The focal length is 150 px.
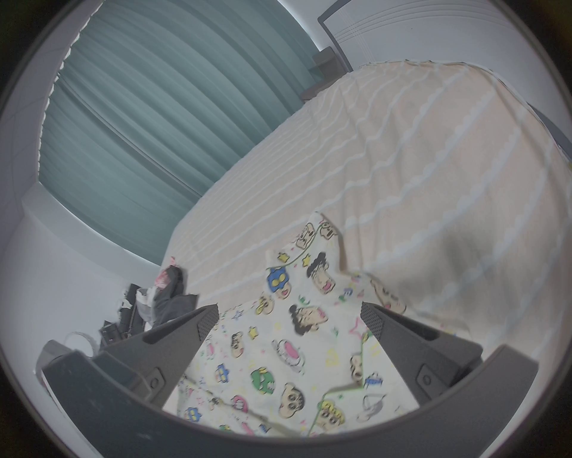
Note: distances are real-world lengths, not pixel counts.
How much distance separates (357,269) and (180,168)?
5.406ft

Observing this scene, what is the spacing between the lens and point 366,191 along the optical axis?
253 millimetres

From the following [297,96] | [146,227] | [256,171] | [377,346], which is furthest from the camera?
[146,227]

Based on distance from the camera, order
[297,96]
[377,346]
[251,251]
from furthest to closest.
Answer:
[297,96] → [251,251] → [377,346]

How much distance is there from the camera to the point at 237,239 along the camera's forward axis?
450mm

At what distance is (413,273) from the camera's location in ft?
0.50

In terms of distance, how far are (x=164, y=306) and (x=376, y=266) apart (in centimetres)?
66.1

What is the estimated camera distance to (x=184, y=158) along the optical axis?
46.84 inches

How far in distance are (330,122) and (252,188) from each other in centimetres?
36.9

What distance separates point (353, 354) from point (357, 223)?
185 millimetres

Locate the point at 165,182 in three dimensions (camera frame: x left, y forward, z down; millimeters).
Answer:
(1216, 1275, -473)

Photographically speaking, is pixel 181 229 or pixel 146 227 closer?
pixel 181 229

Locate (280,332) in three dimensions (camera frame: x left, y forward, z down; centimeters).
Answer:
(0.9, 21.7, 16.4)

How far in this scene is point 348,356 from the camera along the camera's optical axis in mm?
140

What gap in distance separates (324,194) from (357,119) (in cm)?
23.6

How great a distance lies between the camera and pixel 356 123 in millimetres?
332

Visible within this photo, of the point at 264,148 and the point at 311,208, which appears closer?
the point at 311,208

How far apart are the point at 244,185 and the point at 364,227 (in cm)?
57.3

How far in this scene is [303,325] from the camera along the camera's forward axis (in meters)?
0.20

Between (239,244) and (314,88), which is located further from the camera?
(314,88)

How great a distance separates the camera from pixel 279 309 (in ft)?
0.78

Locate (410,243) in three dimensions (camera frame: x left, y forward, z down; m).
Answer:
(-0.168, 0.171, 0.019)

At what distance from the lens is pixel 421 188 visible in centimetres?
18.5
